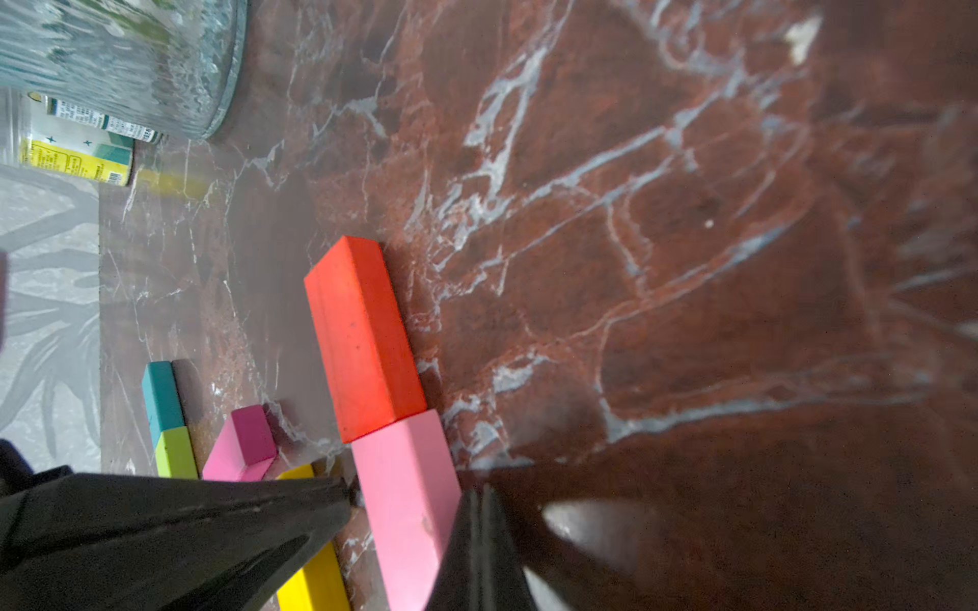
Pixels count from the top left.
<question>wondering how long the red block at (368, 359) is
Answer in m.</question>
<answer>0.059</answer>
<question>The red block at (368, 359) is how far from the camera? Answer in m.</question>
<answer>0.107</answer>
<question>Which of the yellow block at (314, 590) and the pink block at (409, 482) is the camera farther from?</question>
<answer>yellow block</answer>
